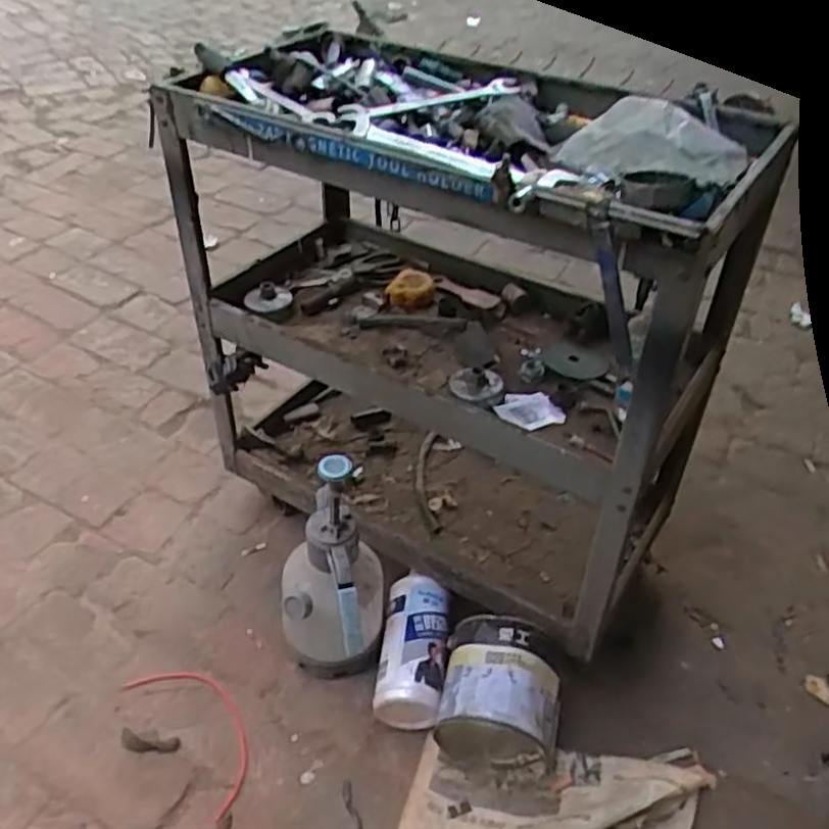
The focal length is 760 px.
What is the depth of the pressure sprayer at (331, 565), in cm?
106.7
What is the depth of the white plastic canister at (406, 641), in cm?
116.6
